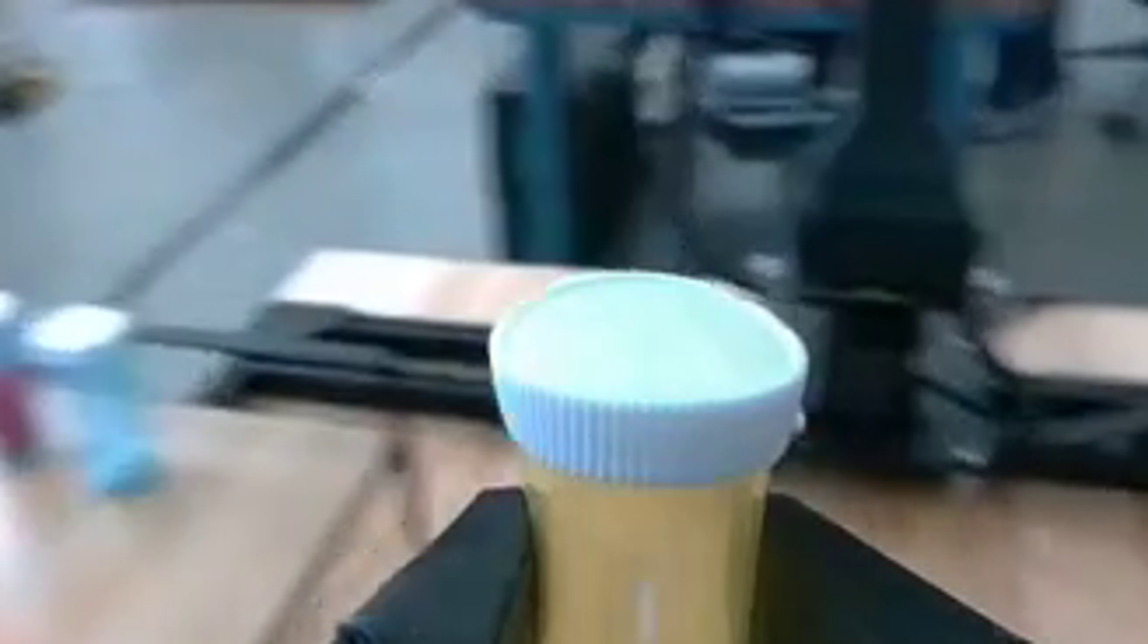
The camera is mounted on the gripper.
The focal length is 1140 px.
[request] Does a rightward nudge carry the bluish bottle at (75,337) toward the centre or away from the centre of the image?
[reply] Toward the centre.
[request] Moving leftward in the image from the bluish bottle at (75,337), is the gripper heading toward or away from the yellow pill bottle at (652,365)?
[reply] Away from.
